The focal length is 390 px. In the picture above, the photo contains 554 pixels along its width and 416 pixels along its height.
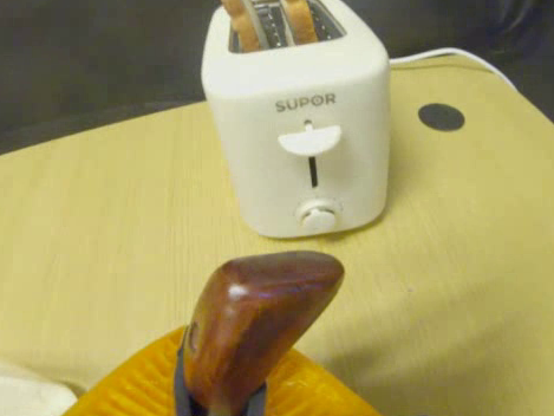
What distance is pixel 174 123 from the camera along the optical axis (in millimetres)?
465

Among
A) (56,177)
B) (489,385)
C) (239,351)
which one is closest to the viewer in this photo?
(239,351)

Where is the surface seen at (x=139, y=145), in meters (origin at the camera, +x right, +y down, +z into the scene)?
(-0.168, -0.086, 0.444)

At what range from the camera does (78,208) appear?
0.38m

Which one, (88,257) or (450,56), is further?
(450,56)

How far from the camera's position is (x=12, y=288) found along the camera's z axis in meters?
0.31

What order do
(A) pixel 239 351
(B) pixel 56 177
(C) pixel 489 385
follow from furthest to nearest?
(B) pixel 56 177, (C) pixel 489 385, (A) pixel 239 351

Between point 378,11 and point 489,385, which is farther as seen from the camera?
point 378,11

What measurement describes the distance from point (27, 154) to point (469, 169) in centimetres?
58.4

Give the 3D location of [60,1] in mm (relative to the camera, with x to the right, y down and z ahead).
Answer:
(-314, -349, 422)

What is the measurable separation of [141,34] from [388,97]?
43.6 cm

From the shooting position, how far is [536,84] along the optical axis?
1.729 ft

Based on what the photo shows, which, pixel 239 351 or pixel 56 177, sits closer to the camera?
pixel 239 351

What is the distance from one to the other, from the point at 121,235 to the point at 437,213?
290mm

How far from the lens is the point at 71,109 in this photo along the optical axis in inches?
22.89

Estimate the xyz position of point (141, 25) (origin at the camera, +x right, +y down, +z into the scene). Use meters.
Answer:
(-0.194, -0.306, 0.478)

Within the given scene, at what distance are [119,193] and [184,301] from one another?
173 mm

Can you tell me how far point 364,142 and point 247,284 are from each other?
17.7cm

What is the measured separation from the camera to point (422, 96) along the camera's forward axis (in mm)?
420

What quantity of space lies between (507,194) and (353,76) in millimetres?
211

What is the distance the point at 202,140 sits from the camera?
42.9 cm

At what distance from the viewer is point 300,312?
0.08 m

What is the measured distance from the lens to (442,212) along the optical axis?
307 millimetres
